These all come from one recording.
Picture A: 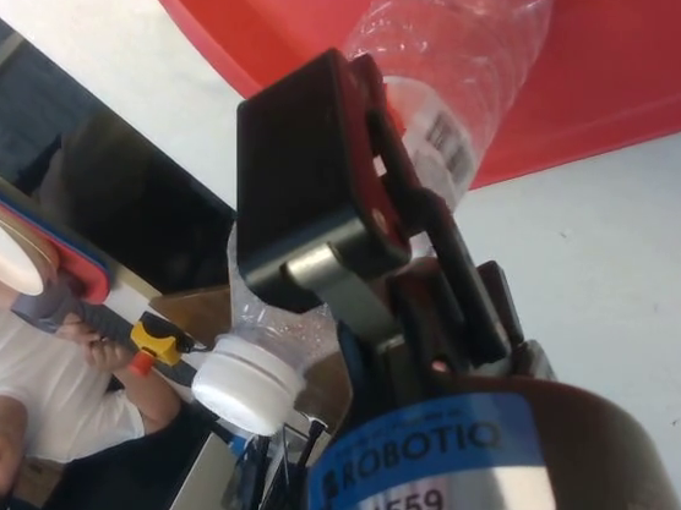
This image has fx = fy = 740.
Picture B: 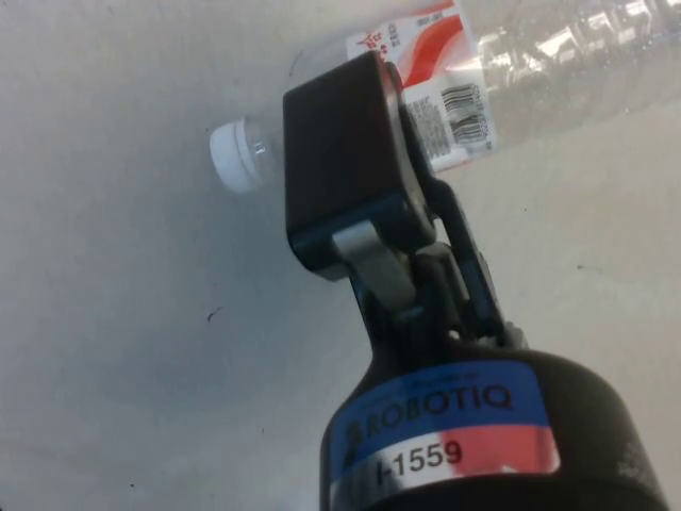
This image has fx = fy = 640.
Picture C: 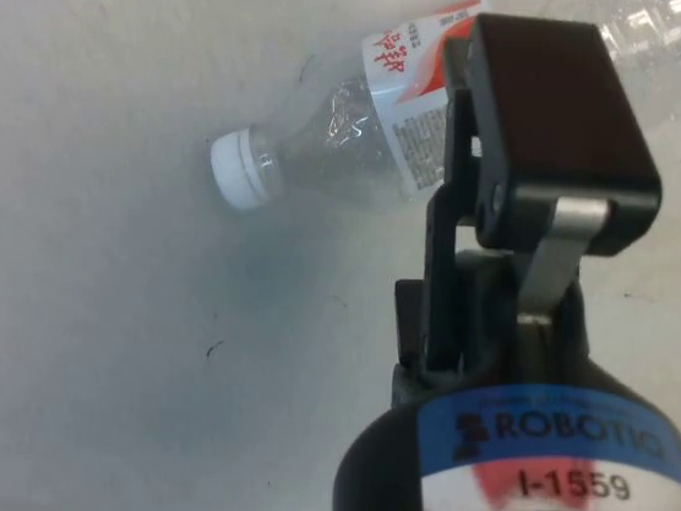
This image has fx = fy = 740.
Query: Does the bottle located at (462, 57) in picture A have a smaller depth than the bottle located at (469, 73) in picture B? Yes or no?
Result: No.
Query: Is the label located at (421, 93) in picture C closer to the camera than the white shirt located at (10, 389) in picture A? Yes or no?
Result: Yes.
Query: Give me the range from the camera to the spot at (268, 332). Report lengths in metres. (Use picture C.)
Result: 0.40
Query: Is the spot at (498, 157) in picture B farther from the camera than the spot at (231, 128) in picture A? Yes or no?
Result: No.
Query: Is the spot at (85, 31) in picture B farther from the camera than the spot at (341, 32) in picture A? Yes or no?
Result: No.
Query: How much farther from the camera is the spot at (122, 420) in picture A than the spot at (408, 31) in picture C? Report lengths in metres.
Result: 1.39
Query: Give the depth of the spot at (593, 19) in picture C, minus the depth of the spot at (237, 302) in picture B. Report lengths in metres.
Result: -0.15
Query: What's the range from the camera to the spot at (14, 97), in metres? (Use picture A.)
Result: 2.59
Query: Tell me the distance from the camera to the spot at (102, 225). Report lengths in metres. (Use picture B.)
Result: 0.36
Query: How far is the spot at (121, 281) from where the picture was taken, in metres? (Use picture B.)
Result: 0.38
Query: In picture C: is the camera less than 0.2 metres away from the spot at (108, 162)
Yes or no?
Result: No.
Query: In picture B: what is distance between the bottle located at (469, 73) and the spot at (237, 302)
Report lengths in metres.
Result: 0.21
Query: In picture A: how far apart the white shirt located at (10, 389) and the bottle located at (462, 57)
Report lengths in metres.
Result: 1.51
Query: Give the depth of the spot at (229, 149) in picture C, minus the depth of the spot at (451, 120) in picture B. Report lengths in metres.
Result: 0.04
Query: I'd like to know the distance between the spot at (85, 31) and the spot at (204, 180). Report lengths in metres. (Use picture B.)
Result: 0.09
